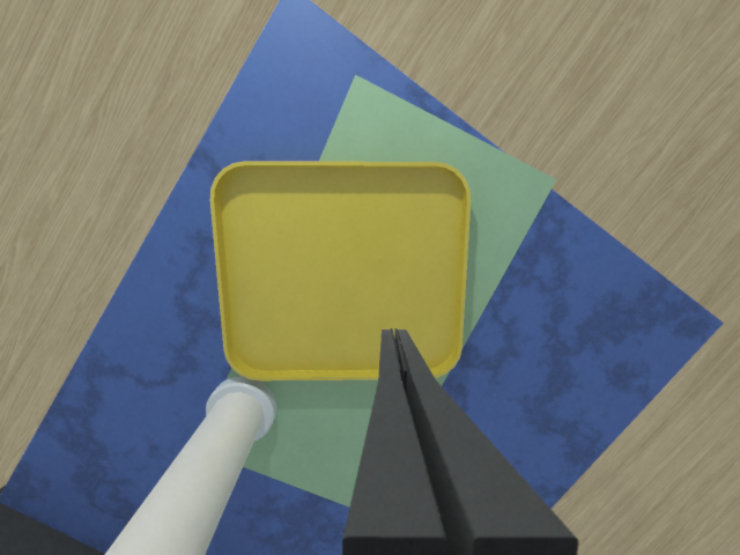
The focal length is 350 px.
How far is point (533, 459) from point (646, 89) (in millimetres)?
1371

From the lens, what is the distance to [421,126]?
1.358ft

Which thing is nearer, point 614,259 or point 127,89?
point 614,259

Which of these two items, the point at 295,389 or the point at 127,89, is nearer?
the point at 295,389

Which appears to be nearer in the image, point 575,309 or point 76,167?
point 575,309

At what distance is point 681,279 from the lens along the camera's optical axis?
137.1 cm

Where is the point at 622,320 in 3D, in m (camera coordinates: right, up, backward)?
(0.338, -0.058, -0.470)

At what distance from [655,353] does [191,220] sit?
2.084 feet

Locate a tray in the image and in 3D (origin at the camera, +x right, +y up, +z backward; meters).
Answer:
(339, 265), at (-0.039, 0.015, -0.444)

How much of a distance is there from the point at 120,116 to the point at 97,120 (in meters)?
0.082

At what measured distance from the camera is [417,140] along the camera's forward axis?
0.417 metres

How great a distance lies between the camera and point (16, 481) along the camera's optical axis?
50.4cm

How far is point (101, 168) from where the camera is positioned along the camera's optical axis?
124.6 cm

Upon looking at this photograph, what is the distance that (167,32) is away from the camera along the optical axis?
1162 millimetres

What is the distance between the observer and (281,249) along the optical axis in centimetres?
43.8

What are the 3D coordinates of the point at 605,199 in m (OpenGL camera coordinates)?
(0.870, 0.289, -1.302)

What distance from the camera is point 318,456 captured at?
50.4cm

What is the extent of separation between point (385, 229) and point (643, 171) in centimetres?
133.5
